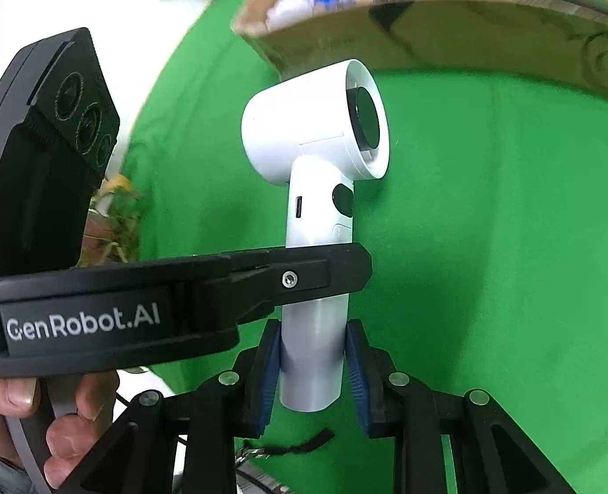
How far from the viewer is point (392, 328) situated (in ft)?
0.549

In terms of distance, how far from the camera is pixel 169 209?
0.369m

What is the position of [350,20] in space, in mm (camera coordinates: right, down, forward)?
(35, -180, 160)

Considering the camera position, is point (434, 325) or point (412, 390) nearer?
point (412, 390)

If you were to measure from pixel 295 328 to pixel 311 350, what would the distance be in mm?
12

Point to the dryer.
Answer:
[313, 125]

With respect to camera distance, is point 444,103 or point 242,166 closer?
point 444,103

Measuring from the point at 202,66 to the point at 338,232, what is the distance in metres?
0.577

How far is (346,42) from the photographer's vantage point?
186 millimetres

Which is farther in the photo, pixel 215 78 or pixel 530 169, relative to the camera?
pixel 215 78

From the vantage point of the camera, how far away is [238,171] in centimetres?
29.3

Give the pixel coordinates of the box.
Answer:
(445, 33)

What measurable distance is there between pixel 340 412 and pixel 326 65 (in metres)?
0.302

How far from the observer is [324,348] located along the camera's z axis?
0.363 ft

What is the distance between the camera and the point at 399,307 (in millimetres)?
168

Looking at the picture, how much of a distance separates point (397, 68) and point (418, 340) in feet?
0.734

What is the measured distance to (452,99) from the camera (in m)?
0.166

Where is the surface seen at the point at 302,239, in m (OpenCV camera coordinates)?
(-0.001, -0.003, 0.116)

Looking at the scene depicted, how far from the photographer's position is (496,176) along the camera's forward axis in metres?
0.143
